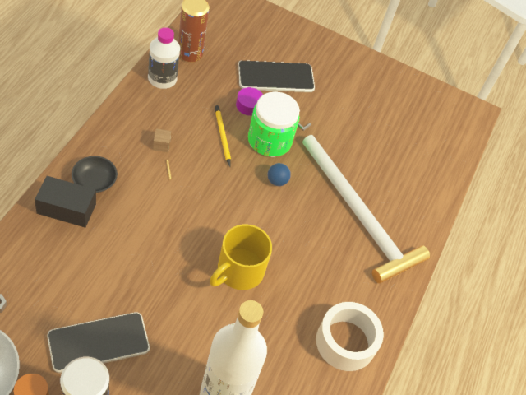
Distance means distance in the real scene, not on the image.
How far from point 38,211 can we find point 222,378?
0.483 metres

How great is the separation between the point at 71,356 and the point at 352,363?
440 mm

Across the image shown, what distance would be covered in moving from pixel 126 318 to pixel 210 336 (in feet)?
0.453

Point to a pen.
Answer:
(223,135)

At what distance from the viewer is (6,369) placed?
1.199 meters

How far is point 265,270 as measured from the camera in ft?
4.398

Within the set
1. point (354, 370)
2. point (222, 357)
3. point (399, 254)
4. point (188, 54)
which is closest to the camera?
point (222, 357)

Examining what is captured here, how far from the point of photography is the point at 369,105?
5.377 ft

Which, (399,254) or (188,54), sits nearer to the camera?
(399,254)

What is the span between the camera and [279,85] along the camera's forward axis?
162.1 cm

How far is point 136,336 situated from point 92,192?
263 mm

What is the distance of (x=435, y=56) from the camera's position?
2.732 metres

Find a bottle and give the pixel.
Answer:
[236,355]

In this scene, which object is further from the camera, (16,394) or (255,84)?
(255,84)

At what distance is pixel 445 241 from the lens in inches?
58.11

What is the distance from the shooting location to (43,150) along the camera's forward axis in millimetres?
2263

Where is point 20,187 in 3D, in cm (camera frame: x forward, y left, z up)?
(218.2, 66.2, 2.8)

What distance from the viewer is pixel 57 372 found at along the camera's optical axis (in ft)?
4.001

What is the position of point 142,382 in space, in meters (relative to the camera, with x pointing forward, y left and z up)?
(1.236, 0.186, -0.285)
